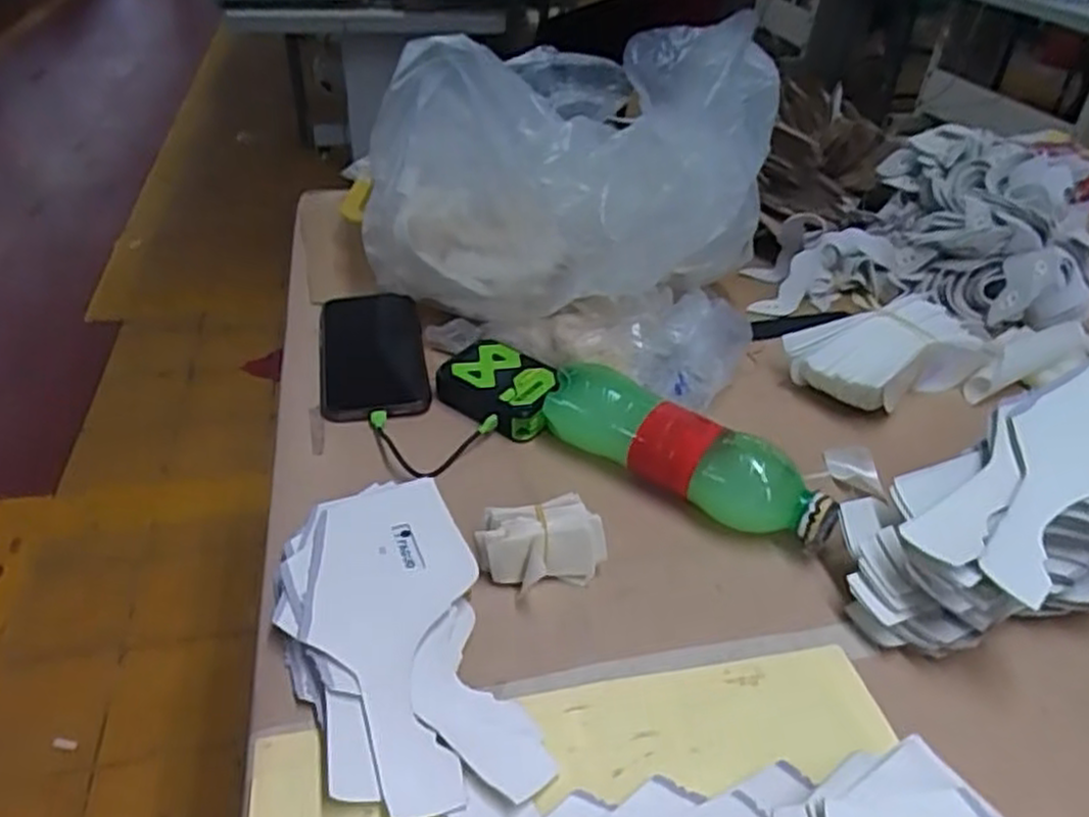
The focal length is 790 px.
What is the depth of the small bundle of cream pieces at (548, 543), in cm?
47.7
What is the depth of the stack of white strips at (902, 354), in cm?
65.0
